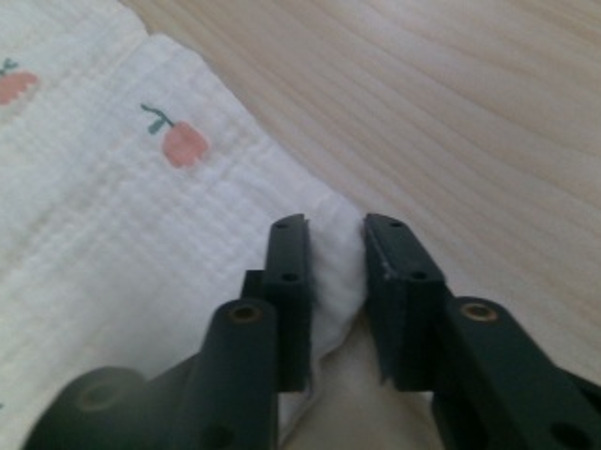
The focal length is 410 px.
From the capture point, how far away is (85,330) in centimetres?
10.0

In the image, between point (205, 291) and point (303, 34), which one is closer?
point (205, 291)

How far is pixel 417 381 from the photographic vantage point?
3.04 inches

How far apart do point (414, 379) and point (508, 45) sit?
0.125 metres

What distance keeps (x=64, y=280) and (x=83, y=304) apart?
1.9cm

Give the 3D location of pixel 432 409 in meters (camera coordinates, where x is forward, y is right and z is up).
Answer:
(0.076, 0.025, -0.035)

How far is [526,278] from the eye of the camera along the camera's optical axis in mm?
108

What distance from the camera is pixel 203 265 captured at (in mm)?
100

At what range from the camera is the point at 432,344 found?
0.074 m

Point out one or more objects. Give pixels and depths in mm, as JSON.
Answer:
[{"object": "cloth", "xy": [89, 216], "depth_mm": 127}]

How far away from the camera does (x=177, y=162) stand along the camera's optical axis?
0.397ft

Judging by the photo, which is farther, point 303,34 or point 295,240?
point 303,34

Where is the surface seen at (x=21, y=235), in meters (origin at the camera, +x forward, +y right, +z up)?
(0.128, -0.088, -0.003)

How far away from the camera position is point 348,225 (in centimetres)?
9.9

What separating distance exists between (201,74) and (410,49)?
0.249ft

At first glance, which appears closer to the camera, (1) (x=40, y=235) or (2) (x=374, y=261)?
(2) (x=374, y=261)

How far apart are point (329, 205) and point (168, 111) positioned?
75mm

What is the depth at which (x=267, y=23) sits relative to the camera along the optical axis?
0.525 ft
